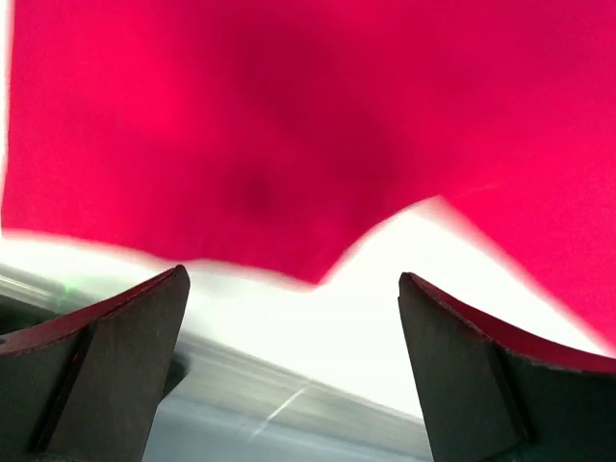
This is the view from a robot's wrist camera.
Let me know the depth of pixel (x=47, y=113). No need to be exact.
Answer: Approx. 0.17 m.
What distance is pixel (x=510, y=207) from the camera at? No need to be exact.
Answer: Approx. 0.24 m.
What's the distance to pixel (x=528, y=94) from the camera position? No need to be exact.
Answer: Approx. 0.19 m.
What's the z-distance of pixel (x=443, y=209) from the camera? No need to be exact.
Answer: Approx. 0.24 m.
